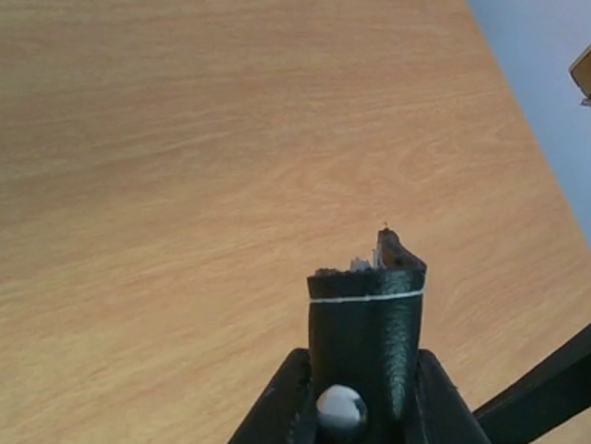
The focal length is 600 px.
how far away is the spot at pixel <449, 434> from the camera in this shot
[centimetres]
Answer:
6.7cm.
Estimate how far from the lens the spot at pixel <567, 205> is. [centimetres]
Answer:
61.8cm.
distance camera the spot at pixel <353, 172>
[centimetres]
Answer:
49.1cm.
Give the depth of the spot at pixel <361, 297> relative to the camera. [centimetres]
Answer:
7.7cm.
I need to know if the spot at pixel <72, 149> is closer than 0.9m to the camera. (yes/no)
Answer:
Yes.
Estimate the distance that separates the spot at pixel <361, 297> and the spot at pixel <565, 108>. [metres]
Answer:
0.648m.
